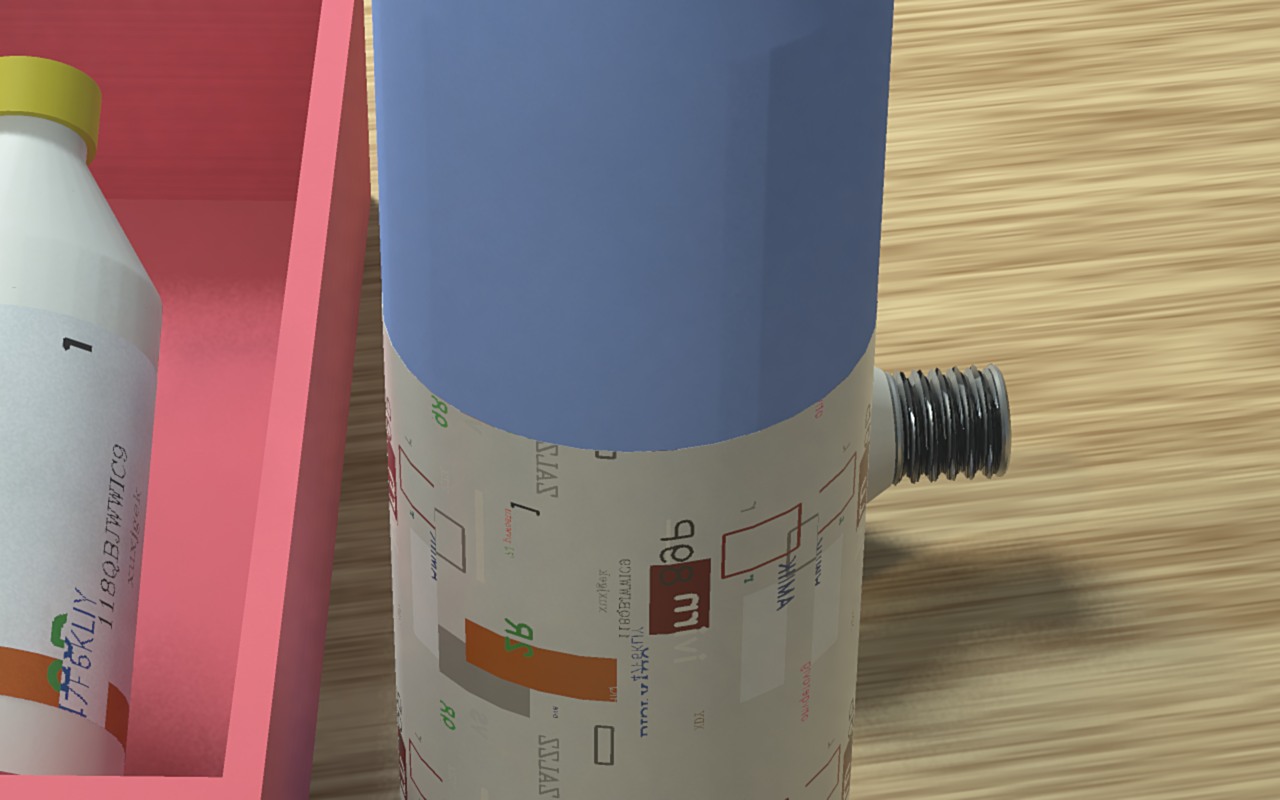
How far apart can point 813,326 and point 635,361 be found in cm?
3.3

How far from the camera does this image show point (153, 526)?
902 millimetres

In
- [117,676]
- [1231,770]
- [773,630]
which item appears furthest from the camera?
[1231,770]

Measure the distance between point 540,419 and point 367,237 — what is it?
323 mm

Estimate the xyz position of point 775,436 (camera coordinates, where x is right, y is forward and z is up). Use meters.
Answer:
(0.023, 0.689, -0.006)

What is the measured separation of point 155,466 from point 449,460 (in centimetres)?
23.4

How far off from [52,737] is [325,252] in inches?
5.64

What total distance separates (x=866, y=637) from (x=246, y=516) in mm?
143

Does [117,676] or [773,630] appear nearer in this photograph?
[773,630]

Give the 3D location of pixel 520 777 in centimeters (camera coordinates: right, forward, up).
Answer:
(-2.2, 73.3, -6.9)

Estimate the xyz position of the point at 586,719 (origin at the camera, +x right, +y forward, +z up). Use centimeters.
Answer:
(-1.0, 71.9, -5.7)

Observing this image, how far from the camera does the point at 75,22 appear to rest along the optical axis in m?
0.97

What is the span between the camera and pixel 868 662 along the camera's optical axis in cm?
87.3

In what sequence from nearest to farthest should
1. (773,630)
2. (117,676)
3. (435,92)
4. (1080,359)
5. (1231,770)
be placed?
(435,92) < (773,630) < (117,676) < (1231,770) < (1080,359)

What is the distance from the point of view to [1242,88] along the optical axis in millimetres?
1053

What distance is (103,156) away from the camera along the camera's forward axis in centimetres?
99.5

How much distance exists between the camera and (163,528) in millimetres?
902

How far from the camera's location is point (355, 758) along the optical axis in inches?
33.36

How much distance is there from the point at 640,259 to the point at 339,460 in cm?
26.8

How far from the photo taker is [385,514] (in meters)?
0.91

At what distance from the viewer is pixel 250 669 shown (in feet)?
2.48

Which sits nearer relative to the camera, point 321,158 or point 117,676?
point 117,676
